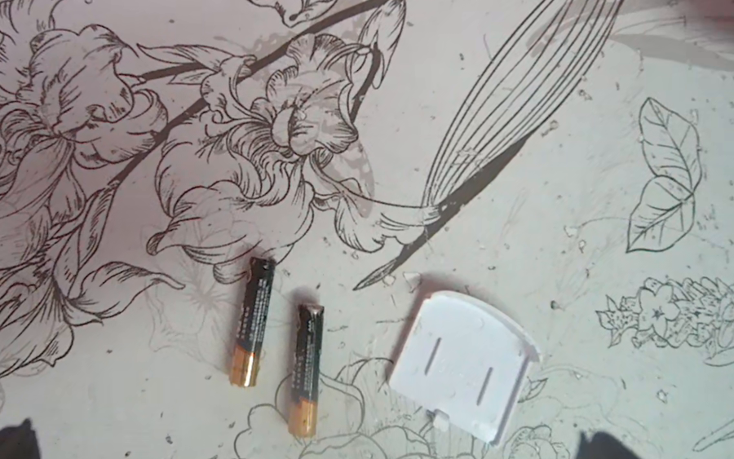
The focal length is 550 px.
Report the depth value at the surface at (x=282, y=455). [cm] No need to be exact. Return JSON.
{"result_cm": 21}

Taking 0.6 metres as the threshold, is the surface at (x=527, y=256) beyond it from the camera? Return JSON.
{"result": false}

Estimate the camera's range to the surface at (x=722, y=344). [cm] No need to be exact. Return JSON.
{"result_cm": 26}

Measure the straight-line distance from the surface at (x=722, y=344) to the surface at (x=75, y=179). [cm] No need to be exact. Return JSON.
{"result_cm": 27}

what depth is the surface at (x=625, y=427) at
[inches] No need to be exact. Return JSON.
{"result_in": 10}

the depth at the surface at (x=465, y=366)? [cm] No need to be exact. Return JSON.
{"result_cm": 23}

